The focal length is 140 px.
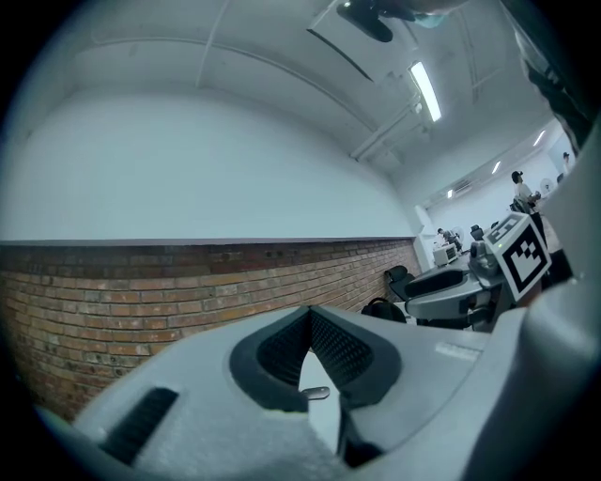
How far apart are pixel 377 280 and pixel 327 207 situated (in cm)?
94.9

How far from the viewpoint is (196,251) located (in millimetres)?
619

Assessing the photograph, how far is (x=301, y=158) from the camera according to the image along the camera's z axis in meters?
1.190

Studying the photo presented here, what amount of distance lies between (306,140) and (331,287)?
4.958ft

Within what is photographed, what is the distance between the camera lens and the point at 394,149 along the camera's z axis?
254.0 centimetres

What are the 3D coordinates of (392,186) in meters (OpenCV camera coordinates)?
(2.095, -1.238, 2.919)

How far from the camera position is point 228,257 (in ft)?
2.305

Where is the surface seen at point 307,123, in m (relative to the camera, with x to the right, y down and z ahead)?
(0.047, -1.573, 1.619)

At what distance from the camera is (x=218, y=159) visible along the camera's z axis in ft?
2.333

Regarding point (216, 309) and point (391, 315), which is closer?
point (216, 309)

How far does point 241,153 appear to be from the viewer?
2.705 ft

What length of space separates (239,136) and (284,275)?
1.050 m

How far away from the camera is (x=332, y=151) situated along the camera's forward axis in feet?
5.411

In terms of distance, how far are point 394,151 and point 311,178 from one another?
110.84 inches

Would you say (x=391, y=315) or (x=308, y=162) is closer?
(x=391, y=315)

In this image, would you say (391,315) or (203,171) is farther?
(391,315)

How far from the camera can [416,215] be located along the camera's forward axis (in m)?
2.637
